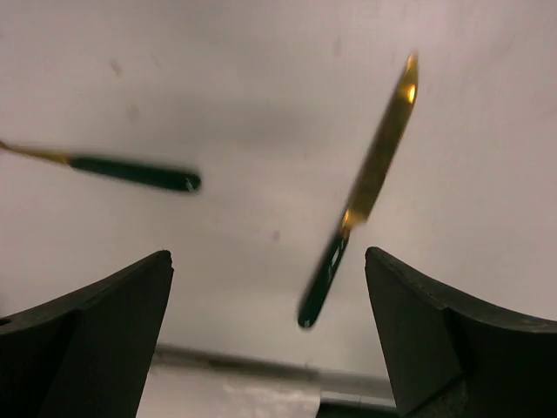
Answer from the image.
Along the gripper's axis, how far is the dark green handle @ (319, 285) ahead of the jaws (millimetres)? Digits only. 40
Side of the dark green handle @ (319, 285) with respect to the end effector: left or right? right
